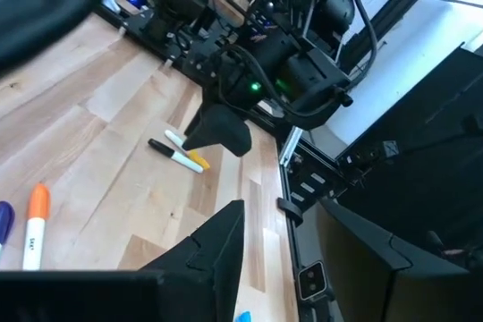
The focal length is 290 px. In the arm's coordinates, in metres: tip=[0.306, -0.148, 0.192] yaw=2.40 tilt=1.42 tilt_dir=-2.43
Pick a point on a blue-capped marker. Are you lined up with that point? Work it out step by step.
Blue-capped marker: at (1, 220)
Where the gripper would land, going straight down: below the image
Offset right in the image: about -0.120 m
Offset up in the image: about 0.084 m
Image right, in the arm's axes = (cos(yaw), sin(yaw)) = (cos(2.40), sin(2.40)) = (-0.737, 0.675)
Image up, in the arm's axes = (-sin(yaw), cos(yaw)) = (-0.675, -0.737)
Move = offset right * image right + offset up * image up = -0.120 * (-0.737, 0.675) + 0.084 * (-0.675, -0.737) = (0.032, -0.143) m
Goal = tip + move = (0.306, -0.148) + (0.032, -0.143) = (0.338, -0.291) m
Distance to move = sqrt(0.032^2 + (-0.143)^2) = 0.147 m
Lined up (within 0.02 m)? 0.147 >= 0.02, so no
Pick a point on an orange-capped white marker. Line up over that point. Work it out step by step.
Orange-capped white marker: at (38, 206)
Where the gripper would land, going straight down: below the image
Offset right in the image: about -0.108 m
Offset up in the image: about 0.110 m
Image right, in the arm's axes = (cos(yaw), sin(yaw)) = (cos(2.40), sin(2.40)) = (-0.737, 0.675)
Image up, in the arm's axes = (-sin(yaw), cos(yaw)) = (-0.675, -0.737)
Move = offset right * image right + offset up * image up = -0.108 * (-0.737, 0.675) + 0.110 * (-0.675, -0.737) = (0.005, -0.154) m
Goal = tip + move = (0.306, -0.148) + (0.005, -0.154) = (0.311, -0.302) m
Distance to move = sqrt(0.005^2 + (-0.154)^2) = 0.154 m
Lined up to begin with (within 0.02 m)? 0.154 >= 0.02, so no
